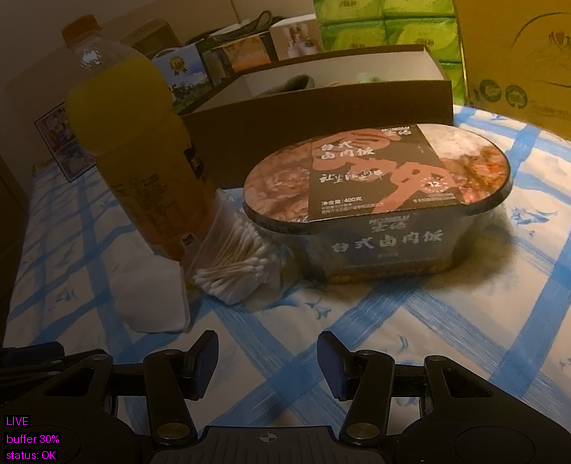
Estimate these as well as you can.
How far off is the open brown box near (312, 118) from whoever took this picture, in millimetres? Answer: 328
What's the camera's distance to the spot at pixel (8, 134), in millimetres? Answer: 1146
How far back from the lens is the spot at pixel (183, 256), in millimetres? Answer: 282
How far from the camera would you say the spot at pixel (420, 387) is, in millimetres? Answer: 80
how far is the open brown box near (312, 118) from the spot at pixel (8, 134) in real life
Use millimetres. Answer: 1701
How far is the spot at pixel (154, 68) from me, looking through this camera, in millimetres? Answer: 221
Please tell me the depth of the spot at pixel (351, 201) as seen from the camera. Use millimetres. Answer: 200
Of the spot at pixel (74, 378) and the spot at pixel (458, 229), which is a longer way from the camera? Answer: spot at pixel (458, 229)
